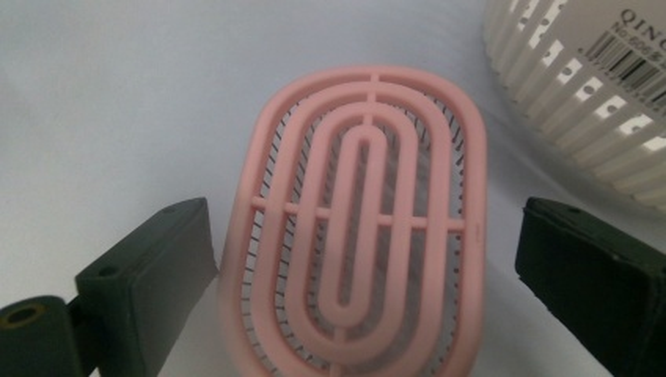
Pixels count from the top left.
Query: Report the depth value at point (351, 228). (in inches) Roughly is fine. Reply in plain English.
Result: Point (351, 228) sits 5 in from the camera.
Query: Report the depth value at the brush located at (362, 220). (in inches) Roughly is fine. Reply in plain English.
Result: The brush located at (362, 220) sits 4 in from the camera.
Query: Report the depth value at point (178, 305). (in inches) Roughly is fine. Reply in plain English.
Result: Point (178, 305) sits 3 in from the camera.
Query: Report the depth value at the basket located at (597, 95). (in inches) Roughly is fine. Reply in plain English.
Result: The basket located at (597, 95) sits 4 in from the camera.
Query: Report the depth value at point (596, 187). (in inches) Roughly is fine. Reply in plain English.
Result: Point (596, 187) sits 5 in from the camera.
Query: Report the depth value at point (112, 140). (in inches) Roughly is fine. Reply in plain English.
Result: Point (112, 140) sits 6 in from the camera.
